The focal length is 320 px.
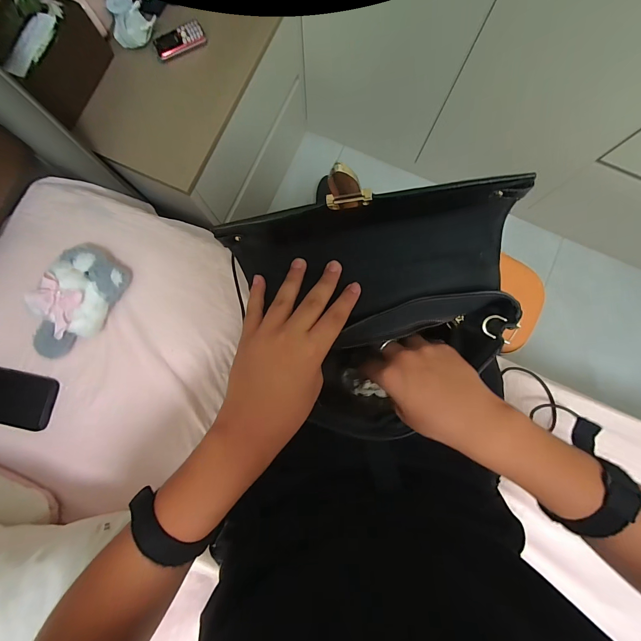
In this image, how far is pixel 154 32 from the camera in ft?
2.038

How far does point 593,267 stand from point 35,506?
1.533 metres

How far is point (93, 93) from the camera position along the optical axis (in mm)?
637

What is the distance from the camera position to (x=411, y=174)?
107.8 centimetres

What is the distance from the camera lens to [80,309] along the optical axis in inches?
18.61

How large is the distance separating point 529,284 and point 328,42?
2.717 ft

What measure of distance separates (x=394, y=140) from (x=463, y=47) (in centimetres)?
28.9

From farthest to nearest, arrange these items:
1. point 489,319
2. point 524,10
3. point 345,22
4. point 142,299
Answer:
point 345,22, point 524,10, point 142,299, point 489,319

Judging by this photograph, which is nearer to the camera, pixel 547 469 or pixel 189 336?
pixel 547 469

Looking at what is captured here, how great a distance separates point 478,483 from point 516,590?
101mm

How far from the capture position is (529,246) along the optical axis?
106.3 cm

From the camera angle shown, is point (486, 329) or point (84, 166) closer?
point (486, 329)

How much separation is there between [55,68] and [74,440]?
2.104 feet

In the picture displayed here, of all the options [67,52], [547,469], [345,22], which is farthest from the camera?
[345,22]

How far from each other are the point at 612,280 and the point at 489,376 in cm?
101.0

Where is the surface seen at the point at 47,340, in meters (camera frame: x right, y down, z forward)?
(-0.417, 0.031, 0.490)

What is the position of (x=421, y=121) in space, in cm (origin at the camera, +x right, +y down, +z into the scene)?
(30.3, -59.5, 95.4)

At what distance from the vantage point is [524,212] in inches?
38.45

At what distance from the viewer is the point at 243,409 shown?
0.249m

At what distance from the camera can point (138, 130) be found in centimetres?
66.4

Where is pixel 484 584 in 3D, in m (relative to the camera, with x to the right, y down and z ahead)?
(0.163, 0.263, 0.318)

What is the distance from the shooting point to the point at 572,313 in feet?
3.512
